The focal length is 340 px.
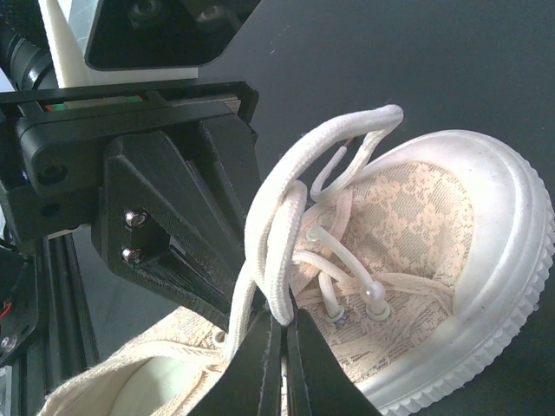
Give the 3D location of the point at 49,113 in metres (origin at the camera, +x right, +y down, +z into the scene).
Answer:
(-0.063, -0.027, 0.095)

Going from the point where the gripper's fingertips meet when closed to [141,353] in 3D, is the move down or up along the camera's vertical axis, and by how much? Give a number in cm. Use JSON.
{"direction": "down", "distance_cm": 3.1}

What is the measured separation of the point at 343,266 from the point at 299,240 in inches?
1.04

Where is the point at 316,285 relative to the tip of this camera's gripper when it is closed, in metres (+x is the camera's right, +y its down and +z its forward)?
(0.015, 0.000, 0.051)

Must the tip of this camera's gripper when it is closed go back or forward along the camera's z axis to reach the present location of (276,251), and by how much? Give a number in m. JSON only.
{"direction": "back", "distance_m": 0.025}

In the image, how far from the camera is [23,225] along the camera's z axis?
109 mm

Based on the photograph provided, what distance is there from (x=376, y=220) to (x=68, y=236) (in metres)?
0.378

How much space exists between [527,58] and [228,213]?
0.214 meters

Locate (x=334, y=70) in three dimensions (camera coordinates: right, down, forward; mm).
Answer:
(53, -122, 298)

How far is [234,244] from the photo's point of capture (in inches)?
4.13

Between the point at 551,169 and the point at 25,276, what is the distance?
0.462 meters

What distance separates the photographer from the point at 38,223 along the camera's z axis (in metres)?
0.112

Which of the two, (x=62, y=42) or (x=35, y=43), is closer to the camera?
(x=62, y=42)

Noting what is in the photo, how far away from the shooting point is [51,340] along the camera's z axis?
0.998ft

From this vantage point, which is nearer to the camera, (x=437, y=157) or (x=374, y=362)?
(x=374, y=362)

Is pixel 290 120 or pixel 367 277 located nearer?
pixel 367 277

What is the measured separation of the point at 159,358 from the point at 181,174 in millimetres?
121

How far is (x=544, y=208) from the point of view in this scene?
12.6 cm

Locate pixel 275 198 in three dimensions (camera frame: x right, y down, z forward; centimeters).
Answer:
(0.0, -0.2, 6.9)

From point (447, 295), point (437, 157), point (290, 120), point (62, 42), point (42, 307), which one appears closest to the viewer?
point (62, 42)

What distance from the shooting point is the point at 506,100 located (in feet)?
0.651

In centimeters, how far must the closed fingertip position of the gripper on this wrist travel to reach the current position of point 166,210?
4.8

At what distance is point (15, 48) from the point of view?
14.3cm

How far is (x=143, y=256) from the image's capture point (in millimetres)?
129

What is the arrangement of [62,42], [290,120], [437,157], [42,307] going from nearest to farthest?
[62,42]
[437,157]
[290,120]
[42,307]

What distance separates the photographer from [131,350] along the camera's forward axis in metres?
0.153

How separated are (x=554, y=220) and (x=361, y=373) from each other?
0.097 metres
